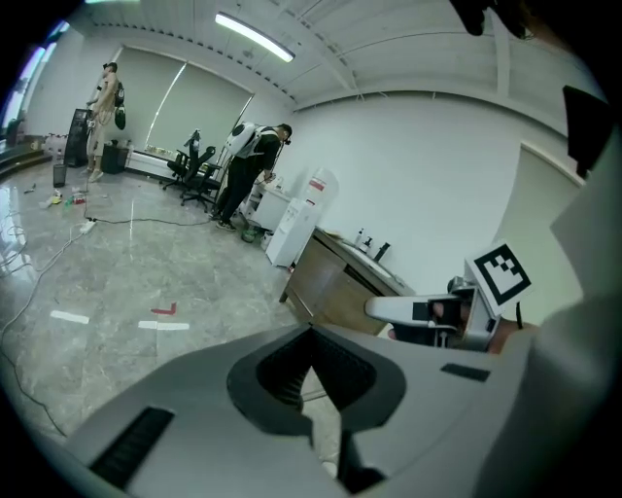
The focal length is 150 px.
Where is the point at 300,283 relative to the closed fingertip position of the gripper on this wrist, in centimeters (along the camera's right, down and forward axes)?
(-7.1, 21.9, 106.6)

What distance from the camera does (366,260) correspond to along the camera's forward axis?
107.1cm

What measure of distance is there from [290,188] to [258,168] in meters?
0.76

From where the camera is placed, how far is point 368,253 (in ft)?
4.28

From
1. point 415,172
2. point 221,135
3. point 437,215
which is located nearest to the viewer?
point 437,215

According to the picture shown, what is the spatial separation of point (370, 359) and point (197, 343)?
1.00 metres

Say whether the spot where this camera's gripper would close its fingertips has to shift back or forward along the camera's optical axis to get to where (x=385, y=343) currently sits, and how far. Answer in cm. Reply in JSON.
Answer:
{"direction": "back", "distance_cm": 4.1}

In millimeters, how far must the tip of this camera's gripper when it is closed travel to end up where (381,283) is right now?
754

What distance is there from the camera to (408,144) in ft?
3.62

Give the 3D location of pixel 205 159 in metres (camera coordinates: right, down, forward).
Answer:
(-2.021, -1.792, 2.266)

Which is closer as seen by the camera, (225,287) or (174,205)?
(225,287)

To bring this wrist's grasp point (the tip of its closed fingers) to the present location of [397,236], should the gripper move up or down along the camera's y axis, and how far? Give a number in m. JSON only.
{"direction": "up", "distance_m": 0.166}

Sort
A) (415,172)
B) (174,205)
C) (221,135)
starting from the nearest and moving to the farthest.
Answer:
(415,172) < (174,205) < (221,135)

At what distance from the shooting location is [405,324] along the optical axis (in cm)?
13.0

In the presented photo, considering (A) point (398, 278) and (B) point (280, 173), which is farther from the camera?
(B) point (280, 173)

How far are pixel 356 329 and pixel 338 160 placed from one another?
1.91 m

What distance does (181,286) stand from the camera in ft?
2.88

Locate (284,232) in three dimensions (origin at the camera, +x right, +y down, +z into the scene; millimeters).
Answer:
(-299, -211, 1783)

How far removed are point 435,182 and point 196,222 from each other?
2.77 metres

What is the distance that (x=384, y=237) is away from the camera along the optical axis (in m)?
1.22

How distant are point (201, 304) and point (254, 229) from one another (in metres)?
1.43

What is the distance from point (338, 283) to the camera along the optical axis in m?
0.89

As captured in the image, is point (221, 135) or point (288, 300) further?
point (221, 135)

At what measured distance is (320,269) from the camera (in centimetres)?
105.9

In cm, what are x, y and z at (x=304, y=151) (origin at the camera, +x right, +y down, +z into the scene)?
(-6.9, -176.3, 233.1)

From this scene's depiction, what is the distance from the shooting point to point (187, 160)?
2.08 metres

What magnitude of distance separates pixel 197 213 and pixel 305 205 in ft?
5.84
